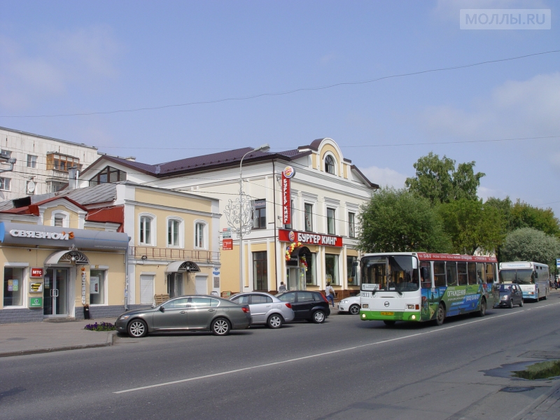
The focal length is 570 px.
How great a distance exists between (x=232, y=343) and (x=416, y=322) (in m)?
10.4

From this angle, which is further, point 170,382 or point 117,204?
point 117,204

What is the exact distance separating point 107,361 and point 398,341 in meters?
8.50

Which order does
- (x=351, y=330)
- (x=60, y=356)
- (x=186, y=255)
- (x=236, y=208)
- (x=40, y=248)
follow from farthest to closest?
(x=236, y=208) > (x=186, y=255) > (x=40, y=248) > (x=351, y=330) > (x=60, y=356)

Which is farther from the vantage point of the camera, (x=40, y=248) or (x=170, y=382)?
(x=40, y=248)

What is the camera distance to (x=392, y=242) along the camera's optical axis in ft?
141

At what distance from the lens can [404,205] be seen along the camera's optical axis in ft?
140

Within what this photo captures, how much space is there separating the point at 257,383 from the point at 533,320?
17.7 meters

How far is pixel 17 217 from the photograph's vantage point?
24562 millimetres

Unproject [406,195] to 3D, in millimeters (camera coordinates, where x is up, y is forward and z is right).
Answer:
(1105, 43656, 9726)

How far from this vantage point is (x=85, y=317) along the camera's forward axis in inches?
1051

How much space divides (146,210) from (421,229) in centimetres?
2142

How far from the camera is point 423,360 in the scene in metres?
13.0

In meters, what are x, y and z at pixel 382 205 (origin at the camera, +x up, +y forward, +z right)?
(0.35, 43.28, 7.83)

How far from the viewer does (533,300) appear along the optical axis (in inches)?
1748

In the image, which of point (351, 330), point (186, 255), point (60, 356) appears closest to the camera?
point (60, 356)

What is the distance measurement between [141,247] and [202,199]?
5.63m

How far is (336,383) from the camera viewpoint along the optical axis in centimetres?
1012

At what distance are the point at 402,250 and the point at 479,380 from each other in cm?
3339

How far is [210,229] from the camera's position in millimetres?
34531

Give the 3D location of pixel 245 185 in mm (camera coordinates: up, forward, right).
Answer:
(1785, 41906, -2560)

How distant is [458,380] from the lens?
10.3 metres

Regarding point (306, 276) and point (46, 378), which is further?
point (306, 276)
